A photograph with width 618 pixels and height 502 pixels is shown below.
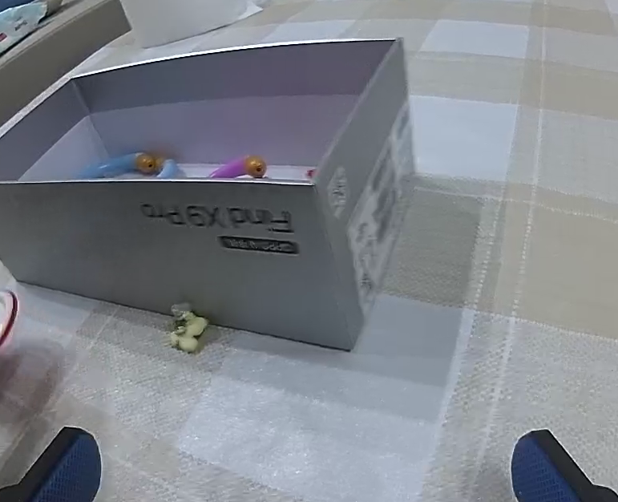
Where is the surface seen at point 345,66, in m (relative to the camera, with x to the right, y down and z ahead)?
(0.015, -0.073, 0.187)

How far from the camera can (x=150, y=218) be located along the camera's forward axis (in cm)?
14.0

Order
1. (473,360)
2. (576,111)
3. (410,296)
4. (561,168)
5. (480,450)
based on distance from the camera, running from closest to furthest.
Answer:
(480,450)
(473,360)
(410,296)
(561,168)
(576,111)

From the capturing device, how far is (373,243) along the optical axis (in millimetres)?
156

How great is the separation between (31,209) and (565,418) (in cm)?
19.1

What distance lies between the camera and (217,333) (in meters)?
0.170

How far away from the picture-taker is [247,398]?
14.8 centimetres

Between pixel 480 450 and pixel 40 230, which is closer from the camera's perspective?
pixel 480 450

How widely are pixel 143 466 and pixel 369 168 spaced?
0.114 metres

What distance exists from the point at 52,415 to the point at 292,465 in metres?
0.094

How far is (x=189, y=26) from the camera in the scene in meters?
0.453

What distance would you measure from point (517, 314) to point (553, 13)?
0.334m

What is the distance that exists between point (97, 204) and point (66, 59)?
50.9 centimetres

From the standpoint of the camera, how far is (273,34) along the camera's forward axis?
40.7cm

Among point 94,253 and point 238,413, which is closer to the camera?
point 238,413

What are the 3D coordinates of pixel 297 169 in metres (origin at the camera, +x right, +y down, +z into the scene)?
(-0.005, -0.038, 0.230)

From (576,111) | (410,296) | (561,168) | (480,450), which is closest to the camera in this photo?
(480,450)

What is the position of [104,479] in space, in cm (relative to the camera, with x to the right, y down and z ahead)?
(-6.5, 7.0, 13.4)

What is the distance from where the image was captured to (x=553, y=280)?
0.513 ft

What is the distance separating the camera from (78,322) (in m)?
0.187

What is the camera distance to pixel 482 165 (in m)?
0.211

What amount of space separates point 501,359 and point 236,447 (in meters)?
0.084

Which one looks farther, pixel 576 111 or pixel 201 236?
pixel 576 111
